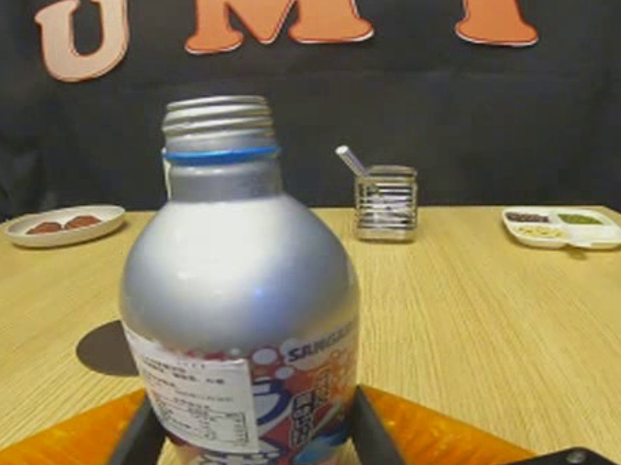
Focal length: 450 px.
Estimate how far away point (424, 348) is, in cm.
28.9
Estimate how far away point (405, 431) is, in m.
0.112
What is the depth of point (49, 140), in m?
1.053
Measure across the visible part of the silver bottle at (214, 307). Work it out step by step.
Physical size ≈ 6.3 cm
Edge pixels: (120, 307), (358, 307)
Size in pixels = 358 − 120 = 238 px
